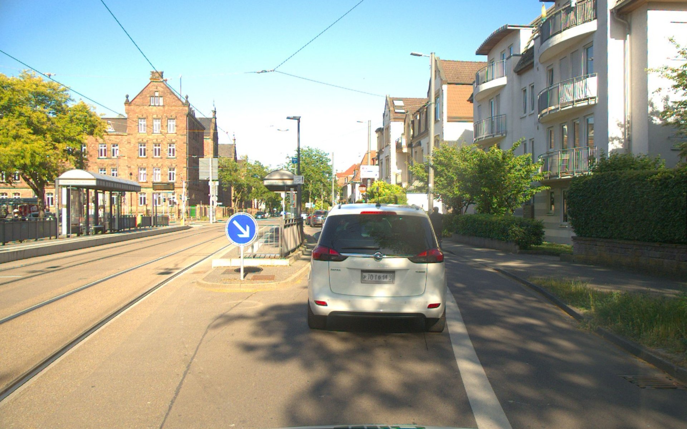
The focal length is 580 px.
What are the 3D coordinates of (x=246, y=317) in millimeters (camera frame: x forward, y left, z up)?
(8262, 1465, -1458)

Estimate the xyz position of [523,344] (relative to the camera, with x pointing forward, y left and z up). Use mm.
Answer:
(6957, -2103, -1534)

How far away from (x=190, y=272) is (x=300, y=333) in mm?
7893

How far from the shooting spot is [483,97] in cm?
3629

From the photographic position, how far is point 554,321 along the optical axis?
27.8 feet

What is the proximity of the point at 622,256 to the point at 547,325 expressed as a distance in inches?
278

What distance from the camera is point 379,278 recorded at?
271 inches

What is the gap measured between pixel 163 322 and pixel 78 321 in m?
1.21

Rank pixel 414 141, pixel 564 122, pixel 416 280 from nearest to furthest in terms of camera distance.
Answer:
pixel 416 280 → pixel 564 122 → pixel 414 141

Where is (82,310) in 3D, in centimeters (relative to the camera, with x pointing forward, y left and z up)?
(901, 416, -149)

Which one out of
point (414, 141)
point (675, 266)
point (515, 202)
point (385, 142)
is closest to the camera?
point (675, 266)

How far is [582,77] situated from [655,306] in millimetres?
18663

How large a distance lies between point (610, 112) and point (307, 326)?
1849cm

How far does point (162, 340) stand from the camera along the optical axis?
7033mm

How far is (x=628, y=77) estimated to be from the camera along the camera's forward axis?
72.0 feet

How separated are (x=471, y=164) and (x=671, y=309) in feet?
67.2

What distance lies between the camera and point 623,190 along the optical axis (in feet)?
45.1

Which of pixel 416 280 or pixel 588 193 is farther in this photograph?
pixel 588 193

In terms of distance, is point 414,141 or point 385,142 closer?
point 414,141

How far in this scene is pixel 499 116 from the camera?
33.7 m

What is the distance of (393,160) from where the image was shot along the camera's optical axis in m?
64.1

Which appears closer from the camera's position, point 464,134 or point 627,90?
point 627,90

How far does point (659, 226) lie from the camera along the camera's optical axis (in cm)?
1261
